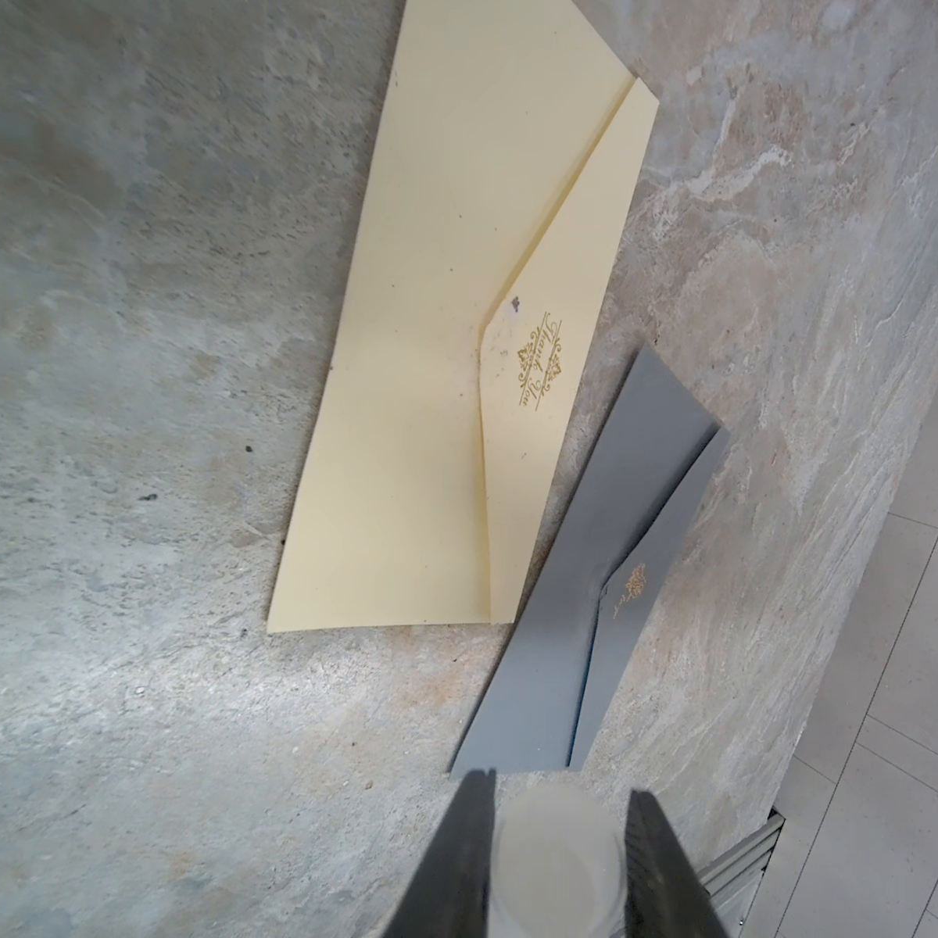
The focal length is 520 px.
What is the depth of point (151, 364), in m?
0.14
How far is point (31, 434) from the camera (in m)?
0.13
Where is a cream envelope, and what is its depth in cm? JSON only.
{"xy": [514, 128], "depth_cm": 18.1}
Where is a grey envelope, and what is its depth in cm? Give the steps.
Location: (660, 447)
Edge pixels: (513, 771), (687, 390)
Apparent size = √((687 - 513)² + (771 - 390)²) = 419 px
Actual size ≈ 21.8 cm
Distance = focal length × actual size / apparent size = 520 × 21.8 / 419 = 27.1 cm
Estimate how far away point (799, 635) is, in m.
0.55
